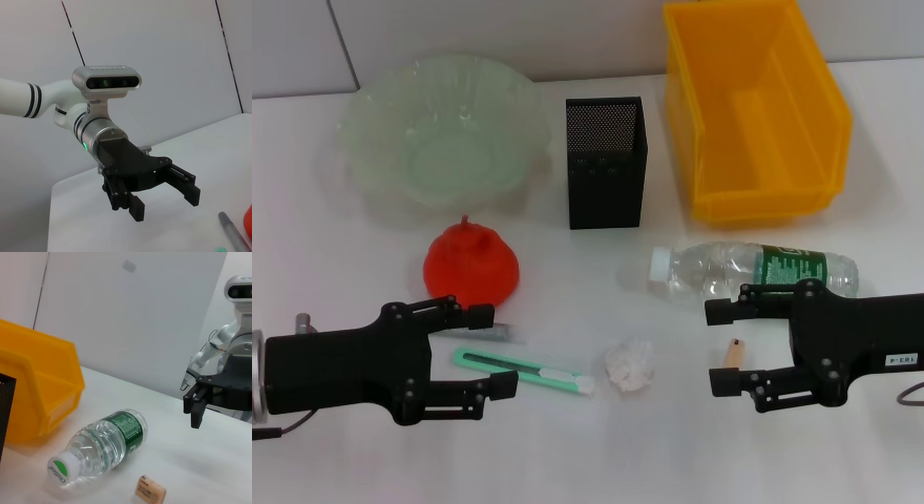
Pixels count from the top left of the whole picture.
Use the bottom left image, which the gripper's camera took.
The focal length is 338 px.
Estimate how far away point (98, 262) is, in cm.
79.5
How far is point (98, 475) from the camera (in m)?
0.405
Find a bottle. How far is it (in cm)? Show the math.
Pixel: (103, 451)
Edges: (82, 428), (109, 471)
Size in the image = √((109 − 82)² + (471 − 428)²) = 51 px
True size ≈ 6.1 cm
Distance = focal length × true size ÷ size in the image = 338 × 6.1 ÷ 51 = 40.4 cm
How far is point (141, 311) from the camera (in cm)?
79.8
